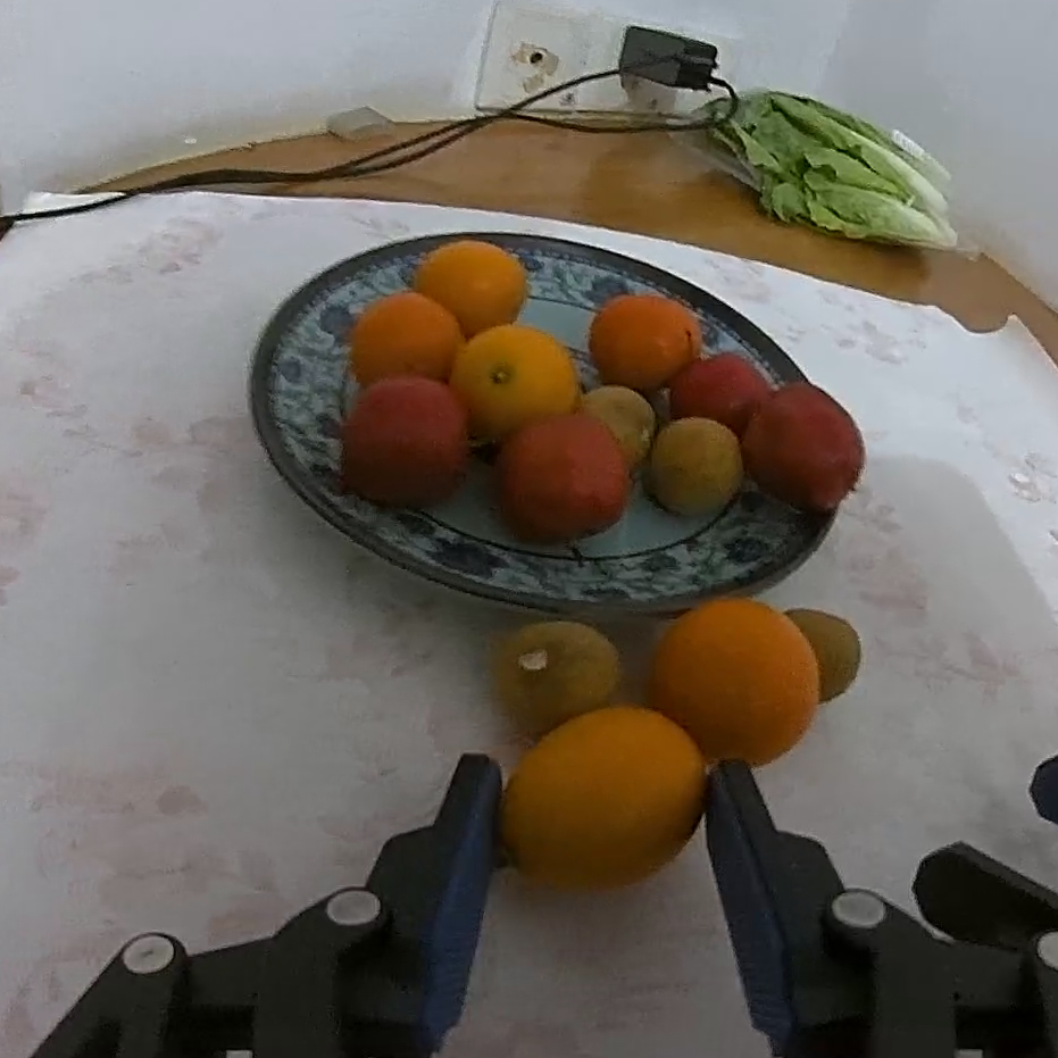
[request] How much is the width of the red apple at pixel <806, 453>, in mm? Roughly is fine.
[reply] 32 mm
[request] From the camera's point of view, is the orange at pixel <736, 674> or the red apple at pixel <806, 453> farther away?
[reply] the red apple
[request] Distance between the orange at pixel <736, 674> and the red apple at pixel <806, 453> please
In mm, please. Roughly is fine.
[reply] 67 mm
